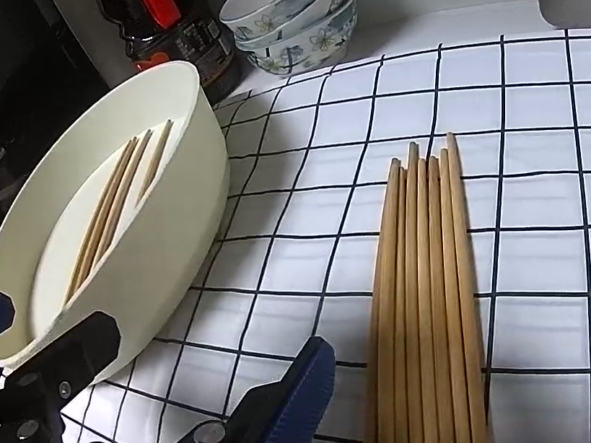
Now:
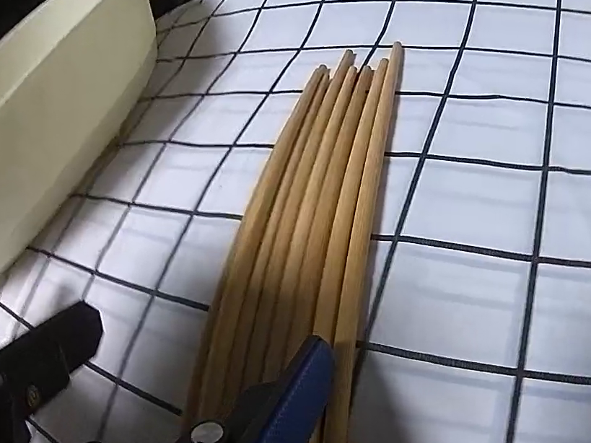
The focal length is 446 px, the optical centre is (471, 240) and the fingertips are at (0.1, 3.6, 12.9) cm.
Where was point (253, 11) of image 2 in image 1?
[311, 107]
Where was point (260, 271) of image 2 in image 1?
[401, 332]
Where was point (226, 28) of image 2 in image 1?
[289, 125]
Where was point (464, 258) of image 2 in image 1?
[543, 301]
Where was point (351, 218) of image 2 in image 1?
[456, 284]
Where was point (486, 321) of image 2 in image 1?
[566, 341]
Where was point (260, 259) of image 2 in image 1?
[399, 323]
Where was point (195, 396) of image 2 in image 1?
[375, 431]
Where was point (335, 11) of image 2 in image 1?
[387, 105]
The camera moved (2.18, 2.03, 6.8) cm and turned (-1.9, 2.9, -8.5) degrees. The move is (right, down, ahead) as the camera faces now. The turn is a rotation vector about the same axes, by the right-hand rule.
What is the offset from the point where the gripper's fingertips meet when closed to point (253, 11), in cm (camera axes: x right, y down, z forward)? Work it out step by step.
Match in image 1: (311, 107)
Lens distortion: too large to triangulate
Depth by eye ≈ 24.2 cm
Right of the camera ≈ -14.5 cm
Down from the camera ≈ -15.3 cm
From the fingertips = (right, down, depth) − fingertips = (-14.5, -15.3, 24.2) − (0.1, 3.6, 12.9) = (-14.6, -18.9, 11.3) cm
Is that point where the fingertips would close? no
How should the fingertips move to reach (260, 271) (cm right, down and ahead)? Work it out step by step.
Match in image 1: (401, 332)
Lens distortion: too large to triangulate
Depth by eye ≈ 14.1 cm
Right of the camera ≈ -7.2 cm
Down from the camera ≈ 1.1 cm
From the fingertips = (right, down, depth) − fingertips = (-7.2, 1.1, 14.1) − (0.1, 3.6, 12.9) = (-7.3, -2.5, 1.2) cm
Is that point where the fingertips would close? no
